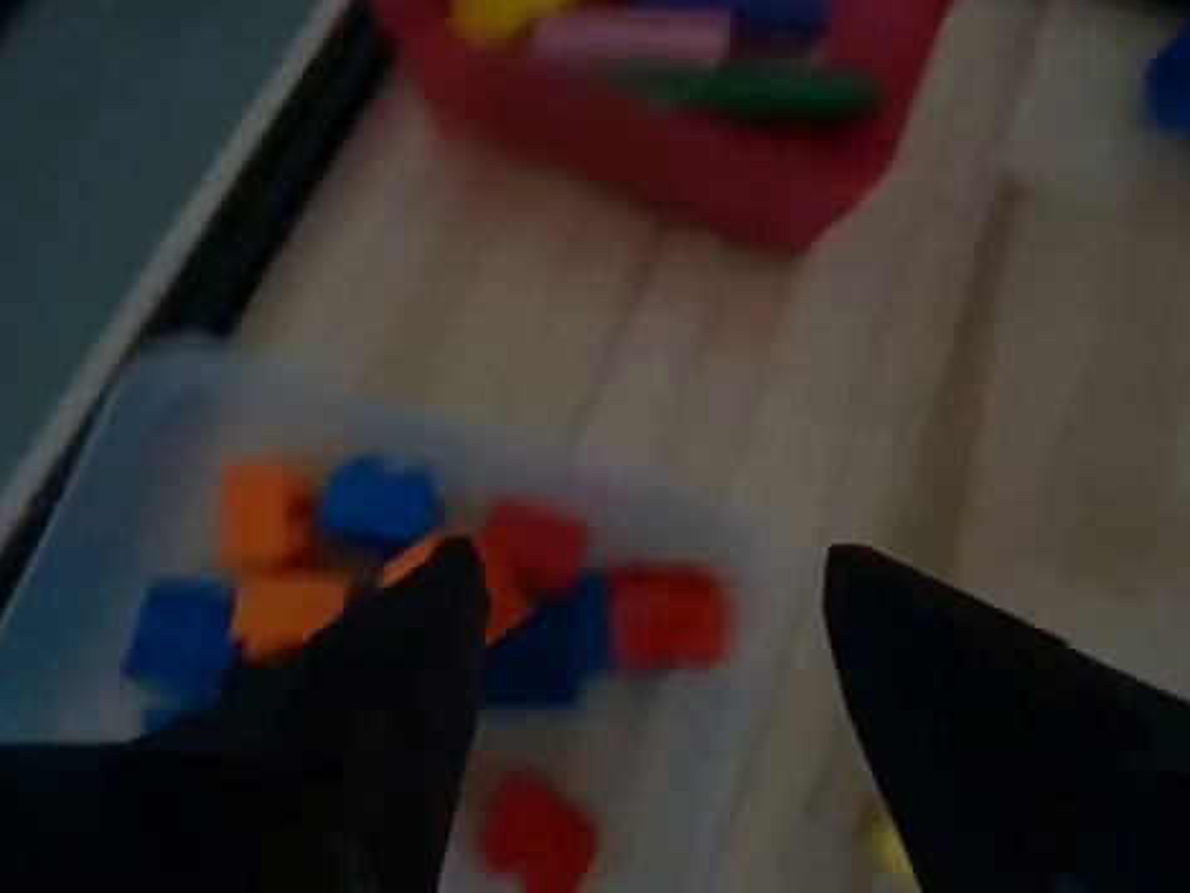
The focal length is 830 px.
If the orange block at pixel (268, 538) had to go to where the red block at pixel (532, 535) is, what would the move be in the camera's left/right, up/down and forward/back directions? Use mm. Use signs: + is right and down and forward. -> (+78, +0, +5)
With an aperture of 50 millimetres, is the gripper wide enough for the red block at pixel (532, 535)? Answer yes or no. -> yes
Is the orange block at pixel (268, 538) too wide for fingers limited to a 50 millimetres opening? Answer yes or no. -> no
